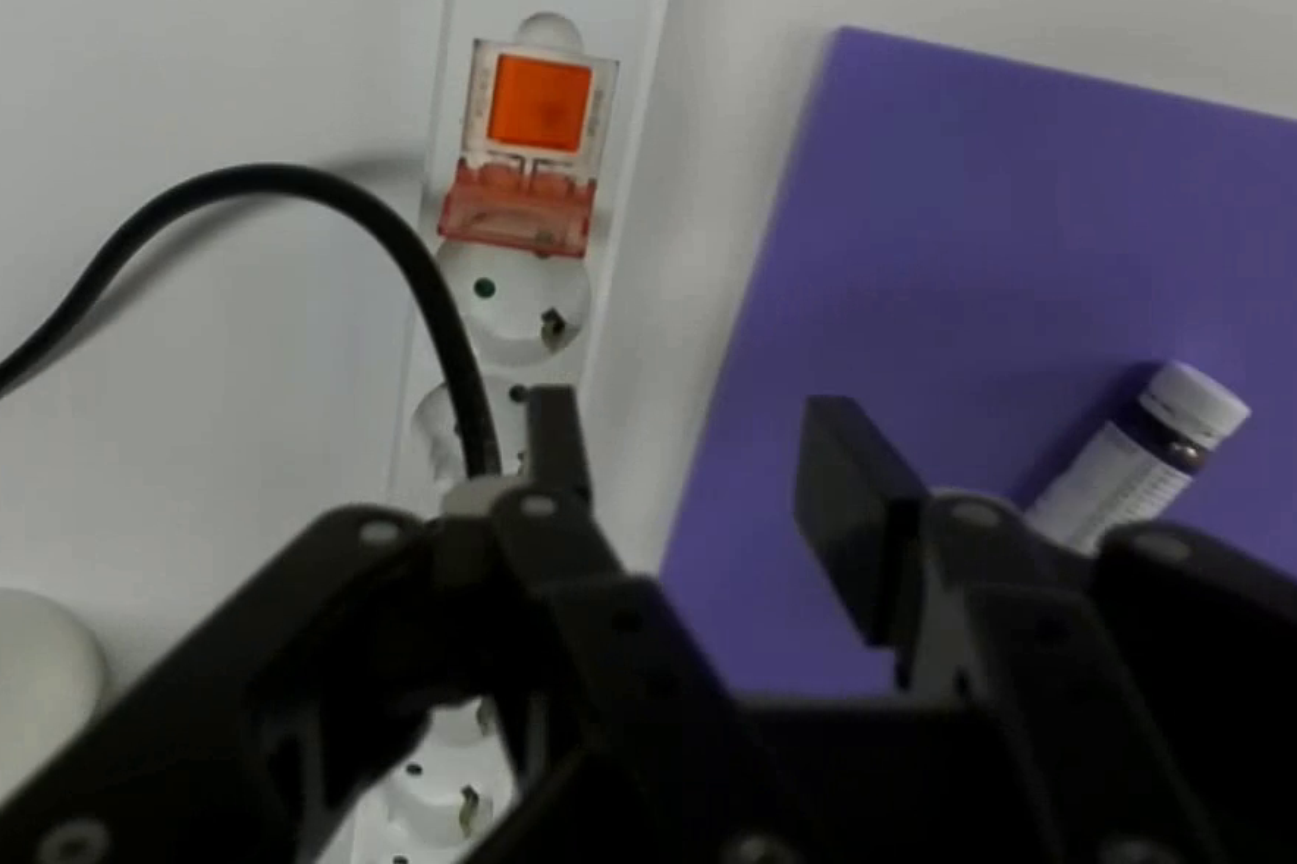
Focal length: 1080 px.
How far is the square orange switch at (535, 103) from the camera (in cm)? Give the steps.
Actual size ≈ 2.1 cm
Opposite edges: (492, 97), (585, 111)
Size in the image = sqrt((585 - 492)^2 + (111 - 97)^2) = 94 px
Distance = focal length * actual size / size in the image = 1080 * 2.1 / 94 = 24.1 cm
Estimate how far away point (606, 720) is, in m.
0.085
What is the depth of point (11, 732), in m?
0.321
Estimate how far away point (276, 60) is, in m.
0.283
